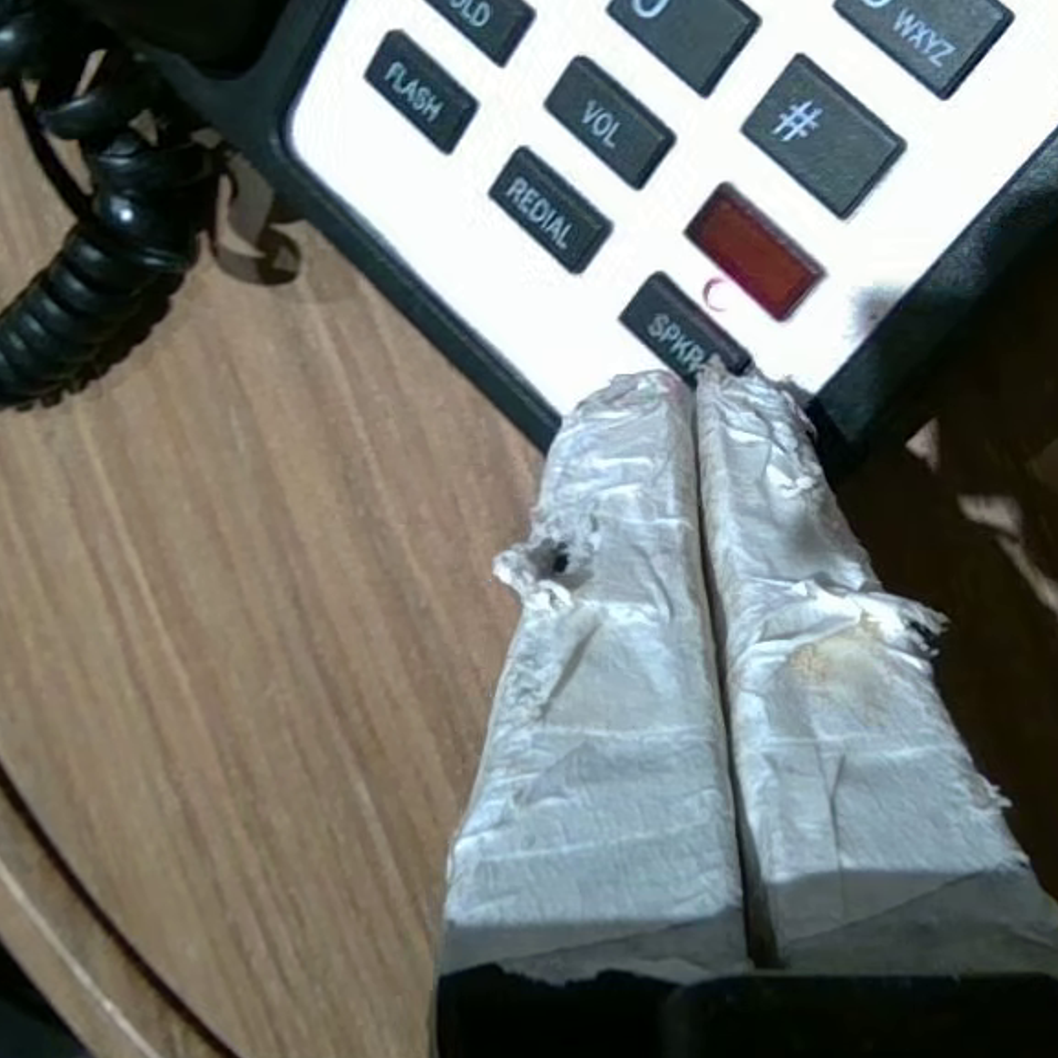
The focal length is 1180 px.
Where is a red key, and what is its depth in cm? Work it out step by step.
Location: (752, 253)
Edge pixels: (704, 206), (804, 300)
Apparent size = √((804 − 704)² + (300 − 206)²) = 137 px
Actual size ≈ 1.5 cm
Depth = focal length × actual size / apparent size = 1180 × 1.5 / 137 = 12.9 cm
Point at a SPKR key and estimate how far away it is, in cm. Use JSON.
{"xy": [675, 330], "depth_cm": 13.7}
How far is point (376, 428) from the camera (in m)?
0.200
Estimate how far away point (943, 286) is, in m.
0.122
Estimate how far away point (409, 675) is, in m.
0.207
